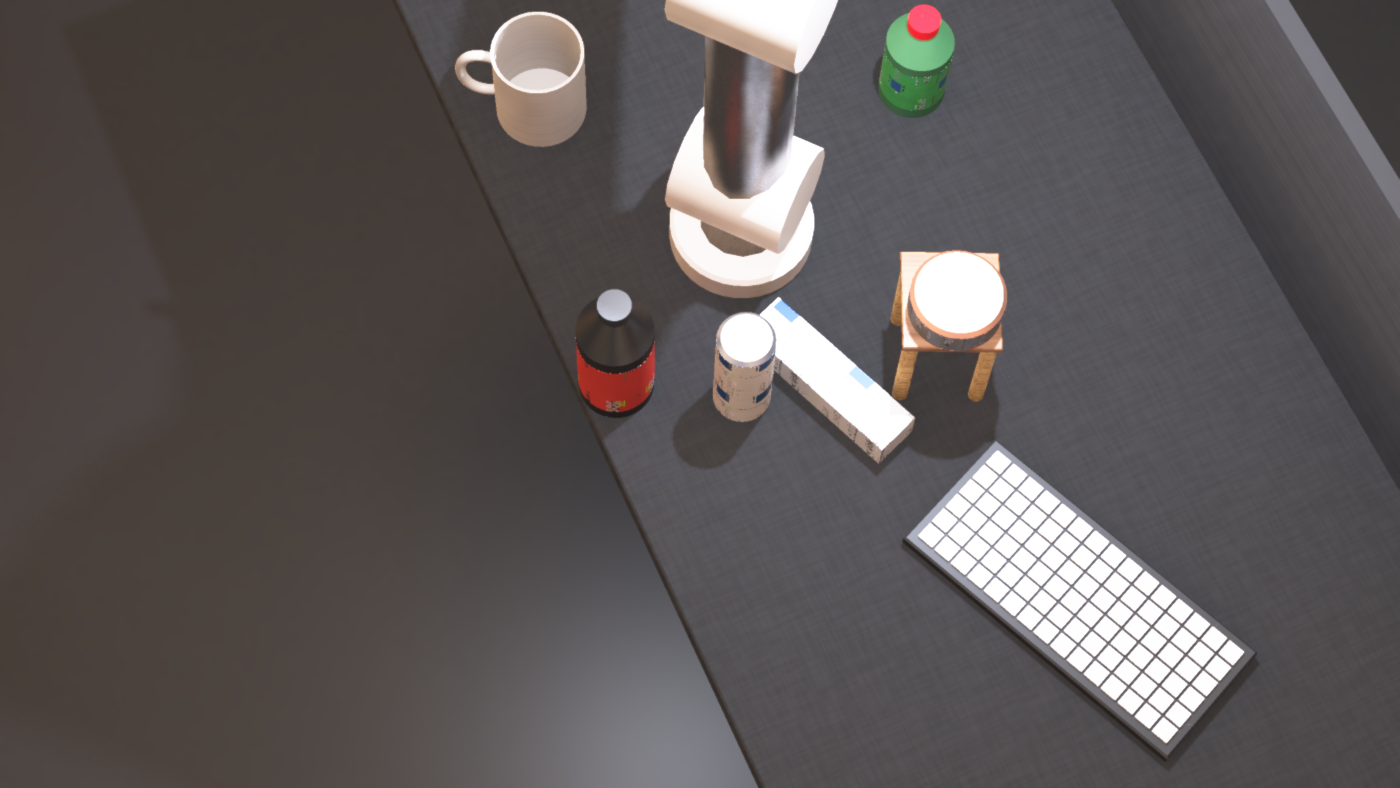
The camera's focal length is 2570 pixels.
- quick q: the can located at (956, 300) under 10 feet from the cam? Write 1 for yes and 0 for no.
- 1
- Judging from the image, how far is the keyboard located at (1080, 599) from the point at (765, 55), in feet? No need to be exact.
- 2 feet
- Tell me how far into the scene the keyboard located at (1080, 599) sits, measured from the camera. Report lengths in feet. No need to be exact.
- I'd say 7 feet.
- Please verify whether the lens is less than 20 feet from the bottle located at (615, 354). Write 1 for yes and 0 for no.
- 1
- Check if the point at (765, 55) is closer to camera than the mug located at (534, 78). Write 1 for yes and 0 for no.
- 1
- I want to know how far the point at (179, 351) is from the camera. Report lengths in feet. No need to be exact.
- About 10 feet.
